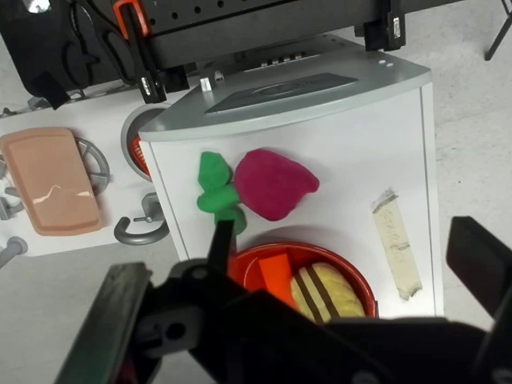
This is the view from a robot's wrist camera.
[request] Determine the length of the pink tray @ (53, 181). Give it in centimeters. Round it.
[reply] Best guess, 22 cm.
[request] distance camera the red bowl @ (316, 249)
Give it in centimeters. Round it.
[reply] I'd estimate 34 cm.
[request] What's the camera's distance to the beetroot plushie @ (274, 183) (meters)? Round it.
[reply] Roughly 0.31 m from the viewpoint.
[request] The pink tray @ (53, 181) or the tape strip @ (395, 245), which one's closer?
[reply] That would be the tape strip.
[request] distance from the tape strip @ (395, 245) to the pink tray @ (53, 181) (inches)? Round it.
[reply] They're about 27 in apart.
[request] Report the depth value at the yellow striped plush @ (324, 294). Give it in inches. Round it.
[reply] Somewhere near 14 in.
